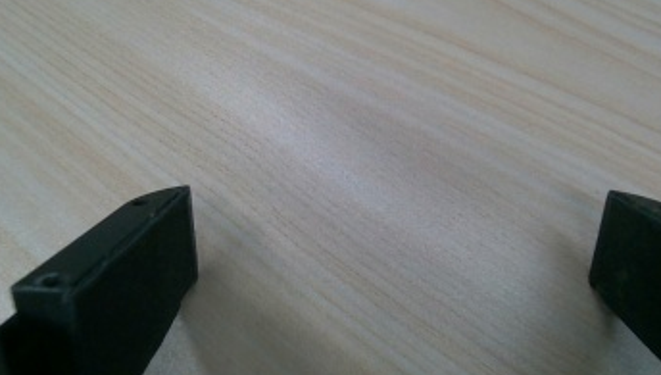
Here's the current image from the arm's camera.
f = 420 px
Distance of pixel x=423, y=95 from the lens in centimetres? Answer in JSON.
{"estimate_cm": 12.0}
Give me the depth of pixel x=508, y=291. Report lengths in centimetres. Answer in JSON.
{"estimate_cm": 9.6}
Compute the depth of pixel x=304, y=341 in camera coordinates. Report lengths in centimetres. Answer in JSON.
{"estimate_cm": 9.3}
